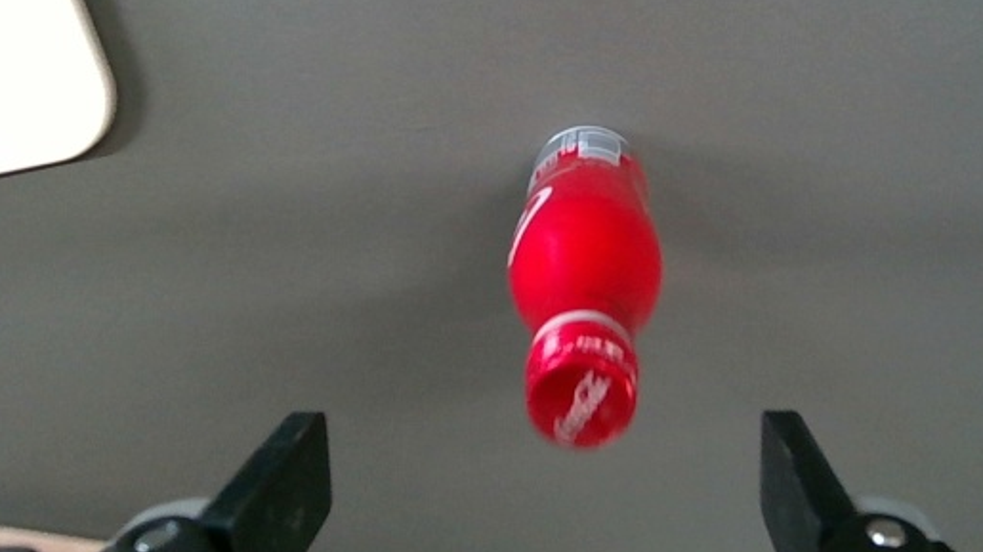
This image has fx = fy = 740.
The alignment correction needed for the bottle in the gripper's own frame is 1.0 centimetres to the right and 2.0 centimetres up.
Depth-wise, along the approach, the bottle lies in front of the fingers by 5.3 centimetres.
